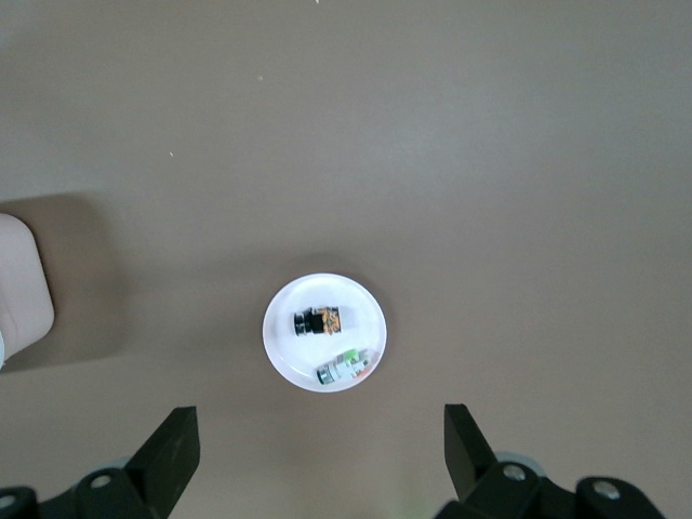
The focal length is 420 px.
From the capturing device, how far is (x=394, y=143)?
59.7 centimetres

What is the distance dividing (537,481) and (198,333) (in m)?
0.614

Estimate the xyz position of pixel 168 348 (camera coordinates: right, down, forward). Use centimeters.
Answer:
(-28.1, 13.7, 65.0)

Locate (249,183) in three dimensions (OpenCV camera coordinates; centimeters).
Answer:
(-14.4, -11.3, 60.8)

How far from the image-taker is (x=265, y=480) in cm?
68.3

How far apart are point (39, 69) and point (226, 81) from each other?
266 millimetres

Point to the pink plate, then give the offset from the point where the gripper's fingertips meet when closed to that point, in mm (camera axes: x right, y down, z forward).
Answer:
(344,369), offset (5, 99, 452)

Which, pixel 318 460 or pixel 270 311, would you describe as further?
pixel 318 460

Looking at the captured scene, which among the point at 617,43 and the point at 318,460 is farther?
the point at 318,460

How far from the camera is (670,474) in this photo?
67.1 centimetres

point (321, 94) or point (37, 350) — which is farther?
point (37, 350)

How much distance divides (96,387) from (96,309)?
129 millimetres

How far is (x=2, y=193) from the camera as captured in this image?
0.615 metres

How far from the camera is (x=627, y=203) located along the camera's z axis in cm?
60.5

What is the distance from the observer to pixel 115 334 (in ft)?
2.123

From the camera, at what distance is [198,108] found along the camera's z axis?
593 mm

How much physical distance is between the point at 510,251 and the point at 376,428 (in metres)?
0.346

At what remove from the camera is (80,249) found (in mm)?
627
